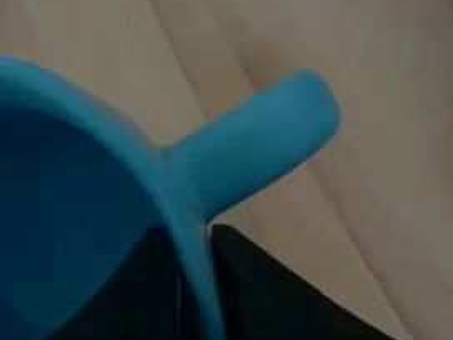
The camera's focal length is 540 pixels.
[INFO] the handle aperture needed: 14 mm
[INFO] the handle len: 29 mm
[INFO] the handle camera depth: 91 mm
